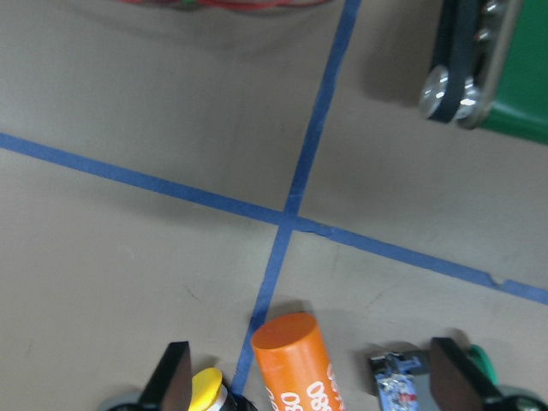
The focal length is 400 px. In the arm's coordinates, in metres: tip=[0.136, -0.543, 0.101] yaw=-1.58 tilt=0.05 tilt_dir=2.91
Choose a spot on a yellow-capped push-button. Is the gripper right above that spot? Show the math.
Yellow-capped push-button: pixel (205, 389)
Going straight down, the gripper lands at: (296, 268)
Gap right in the image ≈ -0.062 m
Gap up in the image ≈ -0.081 m
Image right, in the arm's axes = (cos(yaw), sin(yaw)) = (cos(-1.58), sin(-1.58)) = (-0.009, -1.000)
Image up, in the arm's axes = (-sin(yaw), cos(yaw)) = (1.000, -0.009)
Move = gap right × image right + gap up × image up = -0.062 × (-0.009, -1.000) + (-0.081) × (1.000, -0.009) = (-0.080, 0.063) m
Target = tip + move = (0.136, -0.543) + (-0.080, 0.063) = (0.056, -0.480) m
Length of the move = √((-0.080)² + 0.063²) = 0.102 m
Lined up (within 0.02 m)? 0.102 ≥ 0.02, so no
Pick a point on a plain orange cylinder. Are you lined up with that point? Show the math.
Plain orange cylinder: pixel (295, 365)
Going straight down, the gripper lands at: (296, 268)
Gap right in the image ≈ -0.002 m
Gap up in the image ≈ -0.053 m
Image right, in the arm's axes = (cos(yaw), sin(yaw)) = (cos(-1.58), sin(-1.58)) = (-0.009, -1.000)
Image up, in the arm's axes = (-sin(yaw), cos(yaw)) = (1.000, -0.009)
Move = gap right × image right + gap up × image up = -0.002 × (-0.009, -1.000) + (-0.053) × (1.000, -0.009) = (-0.053, 0.002) m
Target = tip + move = (0.136, -0.543) + (-0.053, 0.002) = (0.083, -0.541) m
Length of the move = √((-0.053)² + 0.002²) = 0.053 m
Lined up (within 0.02 m)? 0.053 ≥ 0.02, so no
